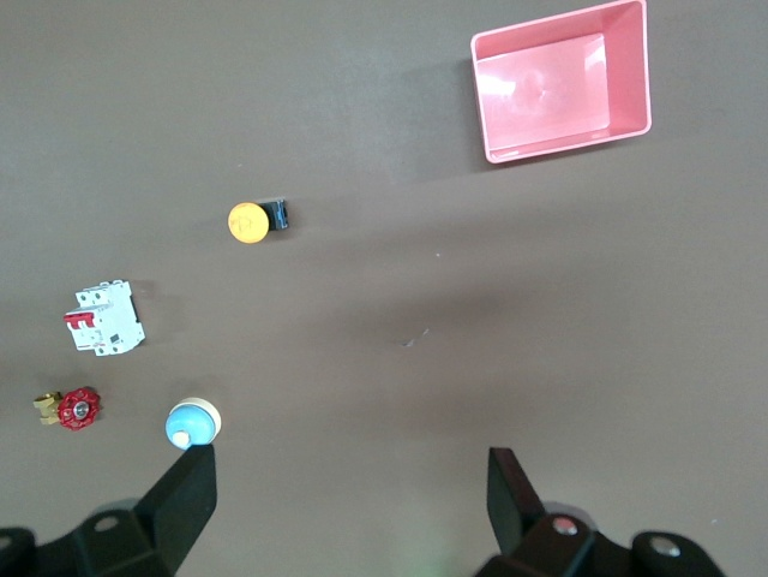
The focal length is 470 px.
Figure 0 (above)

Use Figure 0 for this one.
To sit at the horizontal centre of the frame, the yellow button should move right.
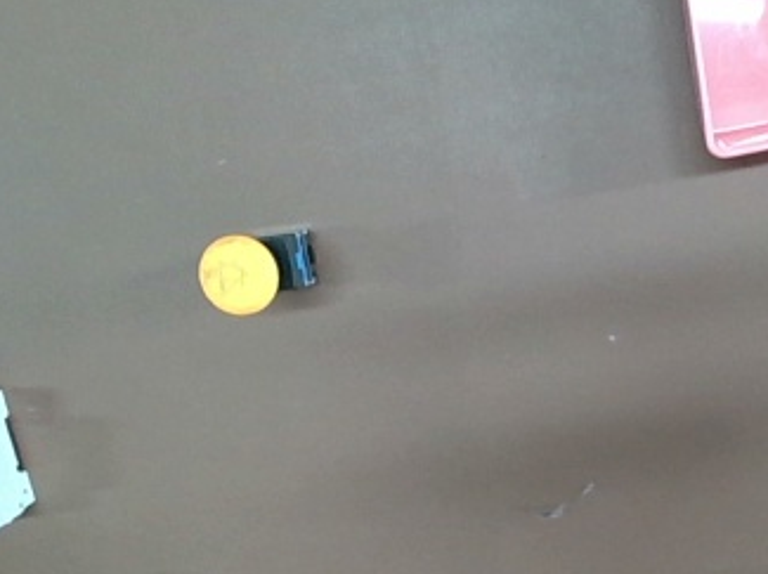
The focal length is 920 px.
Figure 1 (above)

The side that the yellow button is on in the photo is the left.
